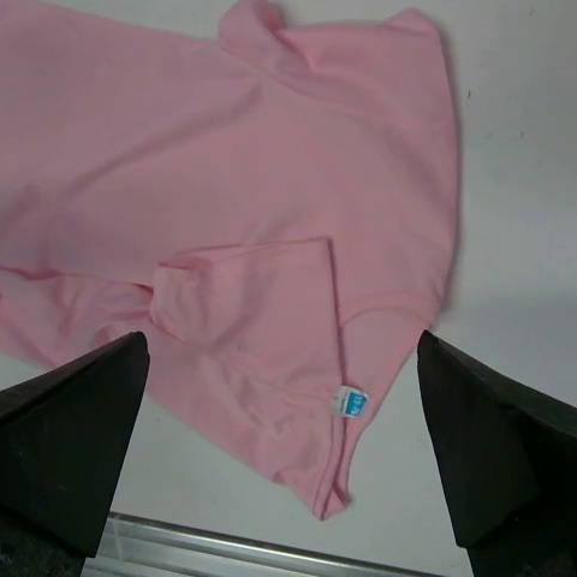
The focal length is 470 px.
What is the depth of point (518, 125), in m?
0.316
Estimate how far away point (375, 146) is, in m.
0.347
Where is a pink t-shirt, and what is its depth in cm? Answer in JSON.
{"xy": [235, 197], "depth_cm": 39.1}
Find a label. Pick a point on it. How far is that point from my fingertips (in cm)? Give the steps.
Where the fingertips would meet: at (280, 344), depth: about 14.9 cm
Label: at (350, 402), depth: about 38.5 cm
Forward = object depth - fingertip depth = 38.5 - 14.9 = 23.6 cm
Right of the fingertips: about 4.9 cm
Down from the fingertips: about 7.6 cm
Total distance = sqrt(forward^2 + right^2 + down^2) = sqrt(23.6^2 + 4.9^2 + 7.6^2) = 25.3 cm
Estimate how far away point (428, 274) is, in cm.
34.9
